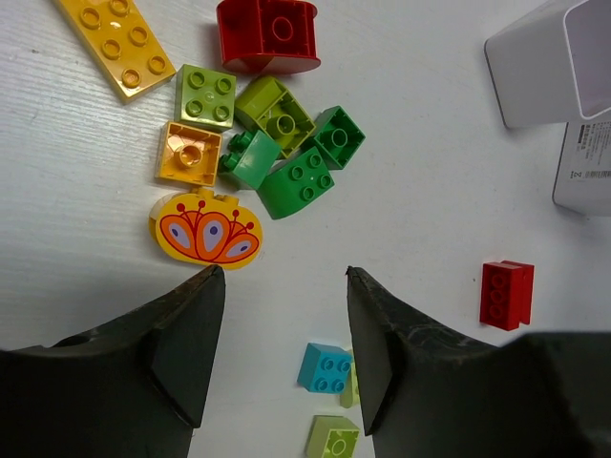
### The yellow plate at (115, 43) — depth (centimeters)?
19.2 centimeters.

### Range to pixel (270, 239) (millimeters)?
269 millimeters.

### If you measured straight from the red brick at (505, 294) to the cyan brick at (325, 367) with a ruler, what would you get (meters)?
0.213 meters.

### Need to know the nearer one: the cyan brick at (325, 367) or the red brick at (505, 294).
The cyan brick.

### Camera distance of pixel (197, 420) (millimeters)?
110 millimeters.

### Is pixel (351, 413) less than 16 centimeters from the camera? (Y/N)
N.

